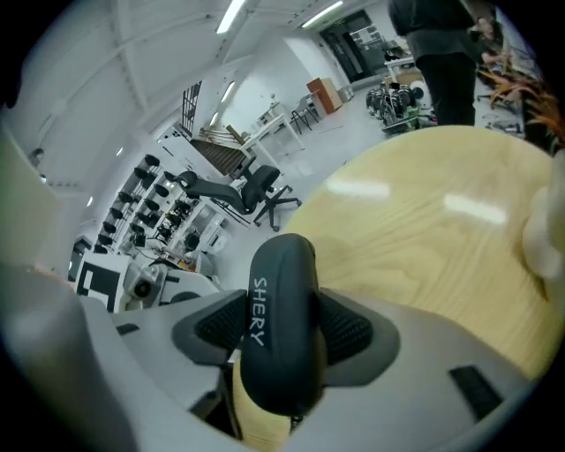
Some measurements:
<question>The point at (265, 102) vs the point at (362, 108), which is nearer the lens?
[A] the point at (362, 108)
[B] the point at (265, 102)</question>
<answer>[A]</answer>
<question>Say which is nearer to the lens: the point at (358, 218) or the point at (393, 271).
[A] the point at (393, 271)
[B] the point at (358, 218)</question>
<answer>[A]</answer>
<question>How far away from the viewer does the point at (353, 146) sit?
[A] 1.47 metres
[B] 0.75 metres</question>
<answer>[A]</answer>
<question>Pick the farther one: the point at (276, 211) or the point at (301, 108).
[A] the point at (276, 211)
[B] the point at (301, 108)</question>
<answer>[B]</answer>
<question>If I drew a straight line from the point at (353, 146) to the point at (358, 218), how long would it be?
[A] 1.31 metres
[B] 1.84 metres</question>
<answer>[B]</answer>
